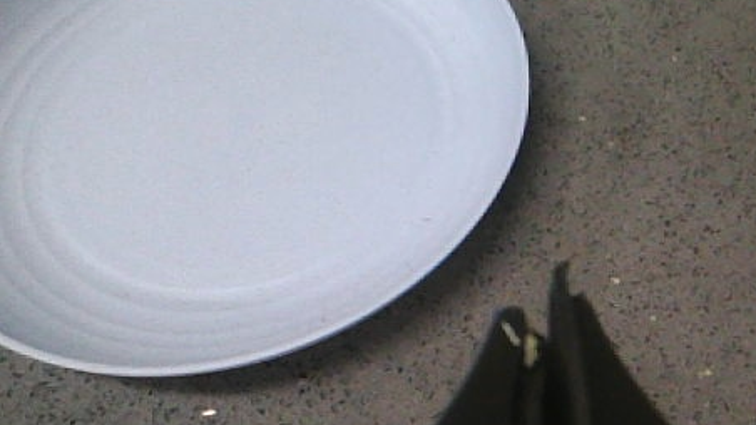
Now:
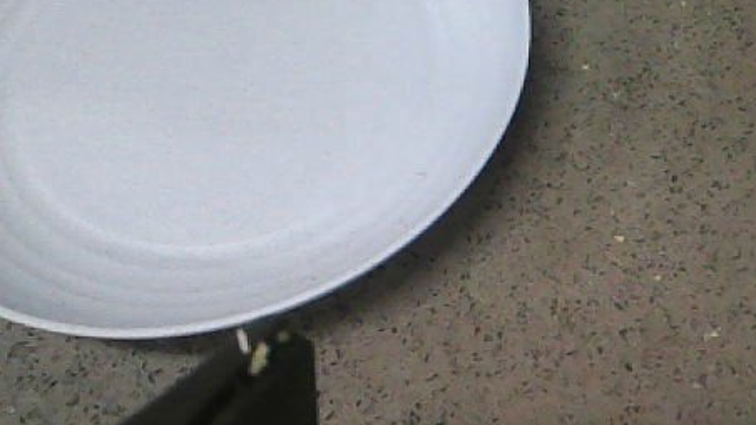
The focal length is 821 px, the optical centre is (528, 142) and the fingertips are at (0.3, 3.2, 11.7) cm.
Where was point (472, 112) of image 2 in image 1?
[474, 162]
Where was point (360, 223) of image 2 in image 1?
[368, 267]
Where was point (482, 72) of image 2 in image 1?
[484, 124]
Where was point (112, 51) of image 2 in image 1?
[135, 105]
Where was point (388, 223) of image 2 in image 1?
[395, 267]
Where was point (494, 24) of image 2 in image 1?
[495, 79]
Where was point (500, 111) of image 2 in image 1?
[501, 161]
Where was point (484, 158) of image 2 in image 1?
[485, 205]
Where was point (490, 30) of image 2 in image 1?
[492, 86]
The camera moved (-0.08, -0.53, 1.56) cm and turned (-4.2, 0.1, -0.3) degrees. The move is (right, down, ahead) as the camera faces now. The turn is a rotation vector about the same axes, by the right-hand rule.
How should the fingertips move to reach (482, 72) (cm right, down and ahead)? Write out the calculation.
Match in image 1: (484, 124)
Lens distortion: small
With the camera's turn undone = (484, 124) rotated by (4.2, -0.1, 0.3) degrees = (483, 63)
Shift in y = 63 − 72 = -9 px, too small to triangulate
Depth by eye ≈ 30.1 cm
Right of the camera = (x − centre x) × depth / focal length = (482 − 528) × 30.1 / 821 = -1.7 cm
Down from the camera = (y − centre y) × depth / focal length = (72 − 142) × 30.1 / 821 = -2.6 cm
From the fingertips = (right, down, depth) − fingertips = (-1.7, -2.6, 30.1) − (0.3, 3.2, 11.7) = (-2.0, -5.8, 18.4) cm
Is that point where the fingertips would close? no
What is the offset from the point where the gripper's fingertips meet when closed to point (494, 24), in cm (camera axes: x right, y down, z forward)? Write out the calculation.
Match in image 1: (495, 79)
Lens distortion: small
With the camera's turn undone = (495, 79) rotated by (4.2, -0.1, 0.3) degrees = (494, 18)
Shift in y = 18 − 24 = -6 px, too small to triangulate
Depth by eye ≈ 30.7 cm
Right of the camera = (x − centre x) × depth / focal length = (494 − 528) × 30.7 / 821 = -1.3 cm
Down from the camera = (y − centre y) × depth / focal length = (24 − 142) × 30.7 / 821 = -4.4 cm
From the fingertips = (right, down, depth) − fingertips = (-1.3, -4.4, 30.7) − (0.3, 3.2, 11.7) = (-1.6, -7.6, 19.0) cm
Is that point where the fingertips would close? no
